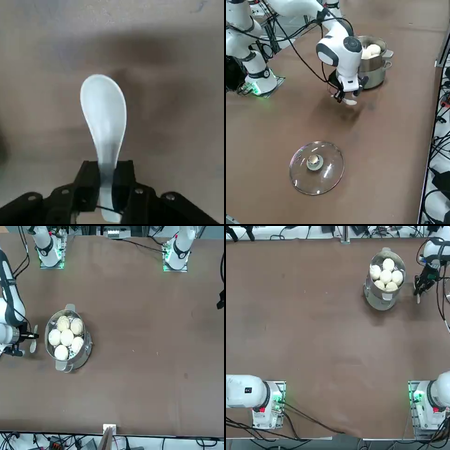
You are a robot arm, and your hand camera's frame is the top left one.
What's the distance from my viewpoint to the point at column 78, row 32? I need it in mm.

162 mm.

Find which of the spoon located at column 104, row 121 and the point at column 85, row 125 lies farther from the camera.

I'd go with the point at column 85, row 125.

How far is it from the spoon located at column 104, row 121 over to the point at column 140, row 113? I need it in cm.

5.7 cm

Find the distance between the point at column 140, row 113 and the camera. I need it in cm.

I'd estimate 18.6 cm.

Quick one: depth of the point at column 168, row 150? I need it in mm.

201 mm.

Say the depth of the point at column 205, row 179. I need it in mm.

211 mm, roughly.

